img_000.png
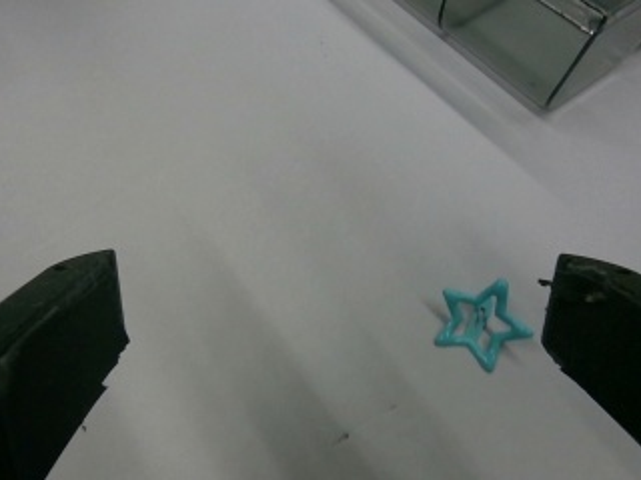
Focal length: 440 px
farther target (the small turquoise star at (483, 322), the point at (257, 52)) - The point at (257, 52).
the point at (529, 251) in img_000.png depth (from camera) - 161 mm.
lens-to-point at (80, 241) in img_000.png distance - 163 mm.
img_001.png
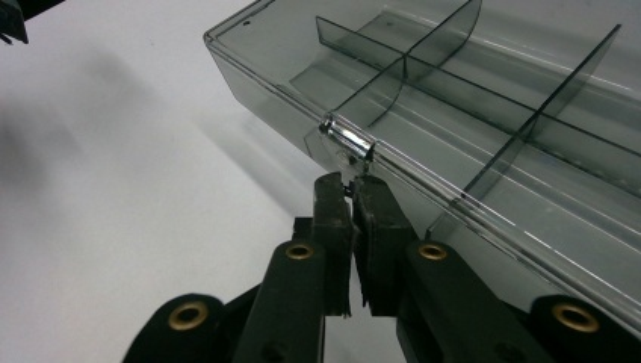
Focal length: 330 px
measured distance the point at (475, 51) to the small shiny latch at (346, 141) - 122 mm.
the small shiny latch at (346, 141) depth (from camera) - 96 mm.
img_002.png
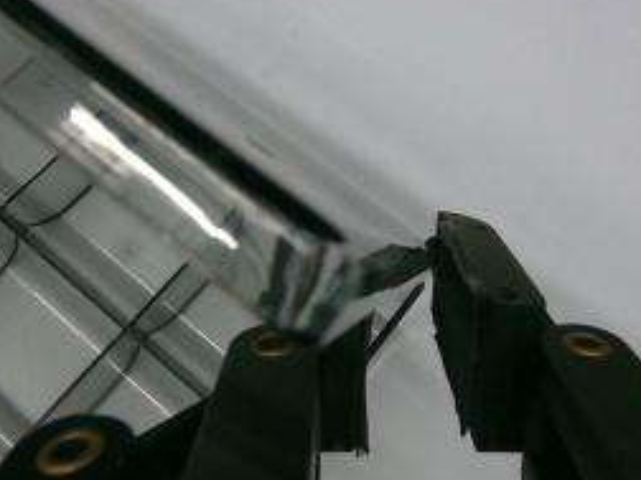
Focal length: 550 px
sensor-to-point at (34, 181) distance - 209 mm.
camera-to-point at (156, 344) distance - 188 mm.
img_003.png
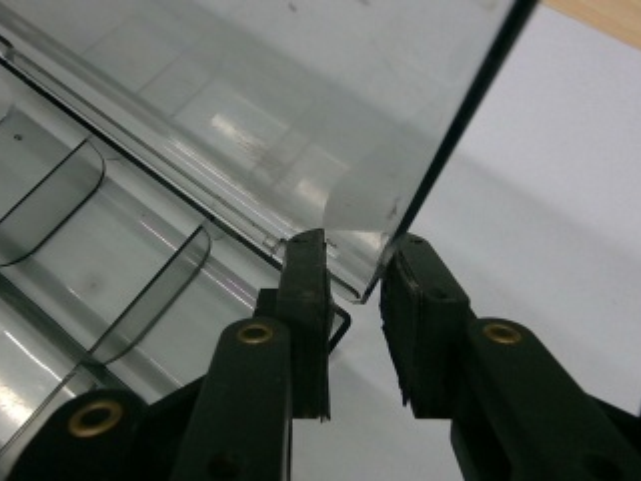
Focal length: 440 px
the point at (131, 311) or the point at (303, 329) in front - The point at (303, 329).
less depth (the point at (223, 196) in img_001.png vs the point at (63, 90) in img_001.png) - The point at (223, 196) in img_001.png.
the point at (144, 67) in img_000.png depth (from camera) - 201 mm.
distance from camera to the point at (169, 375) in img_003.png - 158 mm.
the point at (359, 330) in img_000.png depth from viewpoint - 148 mm.
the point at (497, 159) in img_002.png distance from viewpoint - 208 mm.
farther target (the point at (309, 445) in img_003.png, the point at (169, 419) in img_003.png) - The point at (309, 445) in img_003.png.
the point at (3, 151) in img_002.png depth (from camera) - 214 mm.
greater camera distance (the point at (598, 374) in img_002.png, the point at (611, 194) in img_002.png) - The point at (611, 194) in img_002.png.
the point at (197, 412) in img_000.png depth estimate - 137 mm.
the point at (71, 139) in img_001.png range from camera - 203 mm.
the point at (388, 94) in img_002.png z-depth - 218 mm.
